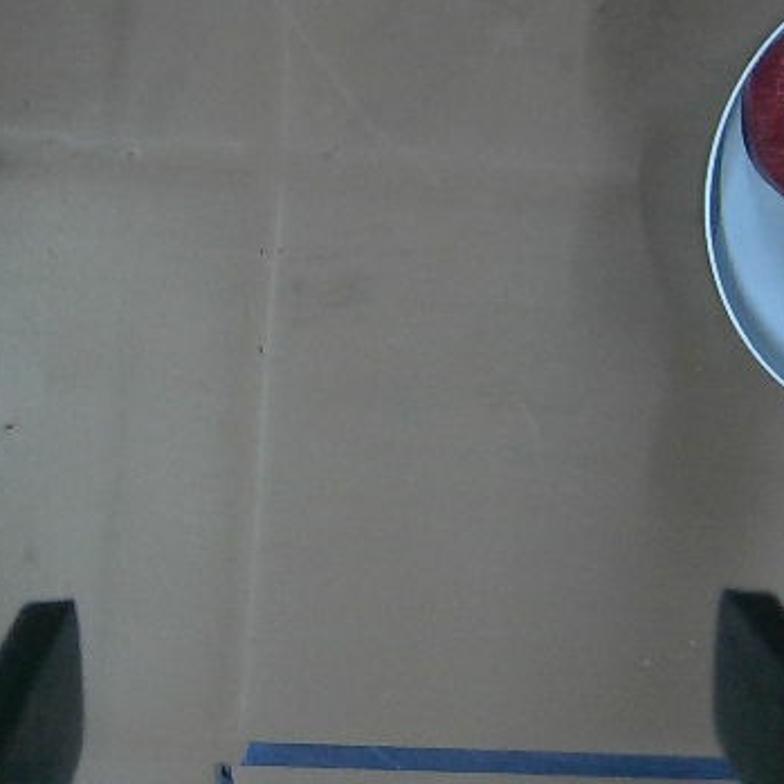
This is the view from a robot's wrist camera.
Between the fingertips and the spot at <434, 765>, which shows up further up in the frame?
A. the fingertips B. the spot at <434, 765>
A
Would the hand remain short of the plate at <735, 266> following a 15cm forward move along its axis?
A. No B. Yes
B
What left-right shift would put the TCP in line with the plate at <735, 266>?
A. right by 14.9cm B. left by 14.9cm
A
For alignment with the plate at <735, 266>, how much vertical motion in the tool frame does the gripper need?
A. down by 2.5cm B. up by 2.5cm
B
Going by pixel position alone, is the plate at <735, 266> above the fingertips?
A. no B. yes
B
